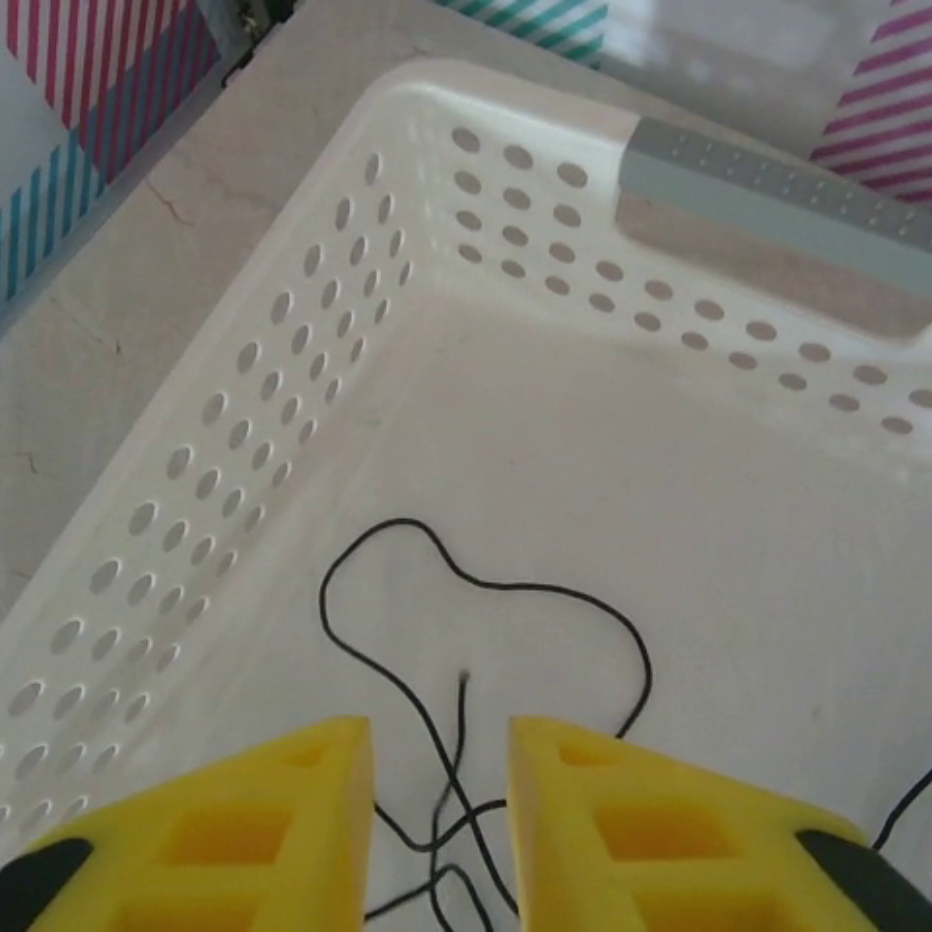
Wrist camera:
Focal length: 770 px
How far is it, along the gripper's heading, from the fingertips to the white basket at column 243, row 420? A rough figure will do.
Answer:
Approximately 11 cm.
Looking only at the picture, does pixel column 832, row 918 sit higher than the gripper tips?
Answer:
No.
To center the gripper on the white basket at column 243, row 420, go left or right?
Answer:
Left.
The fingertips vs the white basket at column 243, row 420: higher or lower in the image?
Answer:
Lower.
